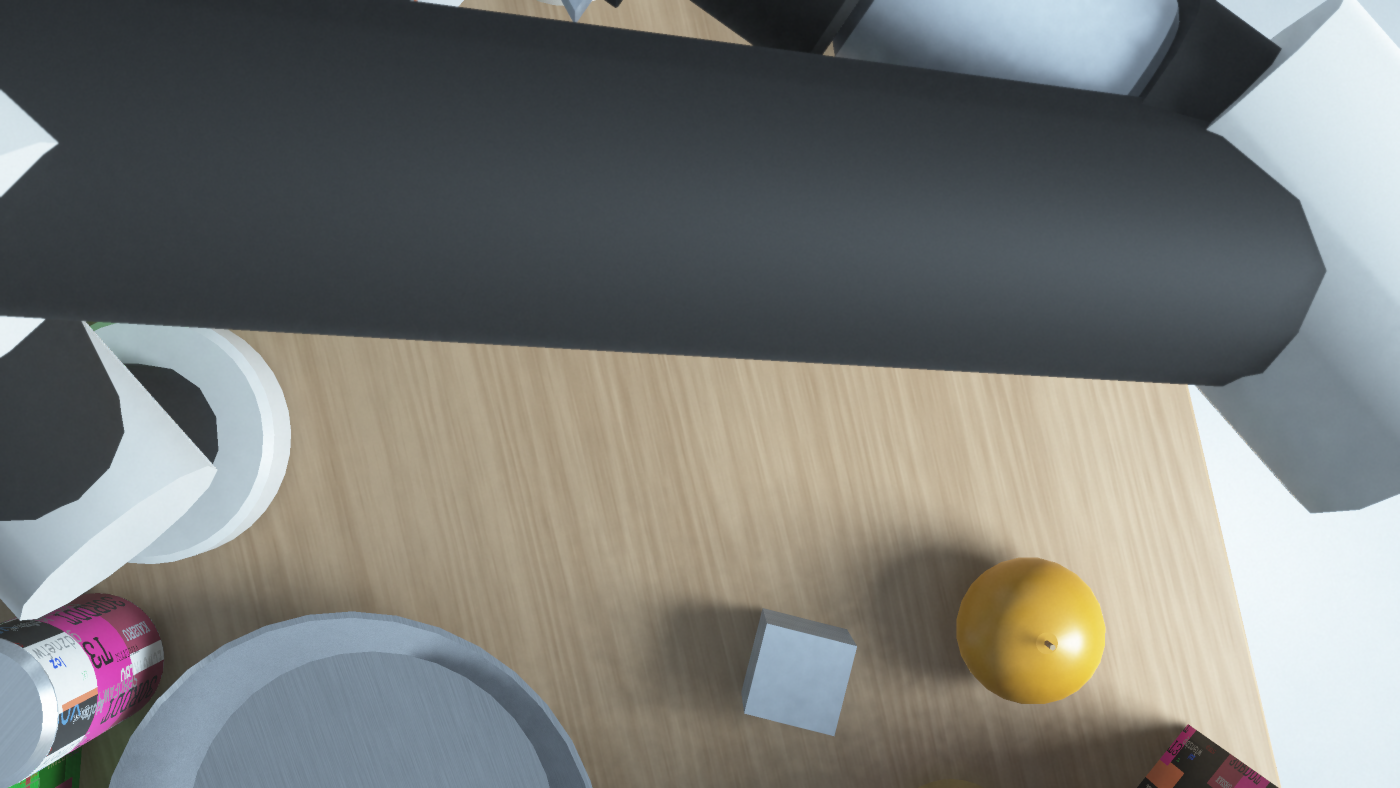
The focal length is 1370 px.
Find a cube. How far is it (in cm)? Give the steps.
Pixel: (798, 672)
Edge pixels: (785, 723), (811, 620)
Size in pixels = sqrt((811 - 785)^2 + (723 - 620)^2) = 106 px
Real size: about 5.1 cm
Distance = focal length * real size / size in pixels = 1370 * 5.1 / 106 = 65.9 cm
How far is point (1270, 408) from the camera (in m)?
0.34
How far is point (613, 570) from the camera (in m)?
0.69
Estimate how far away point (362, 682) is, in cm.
68.4
